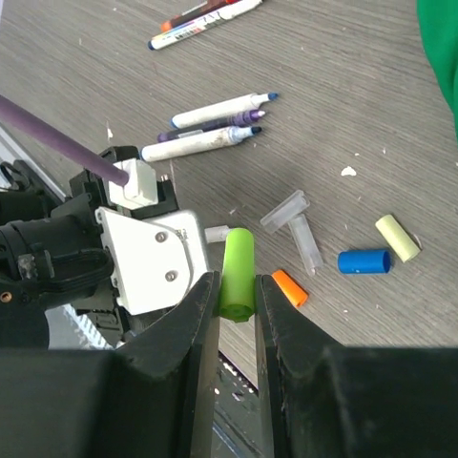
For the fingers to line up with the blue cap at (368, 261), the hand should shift 8.2 cm right.
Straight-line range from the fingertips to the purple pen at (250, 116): 20.0 cm.
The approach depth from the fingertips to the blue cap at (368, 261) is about 7.2 cm.
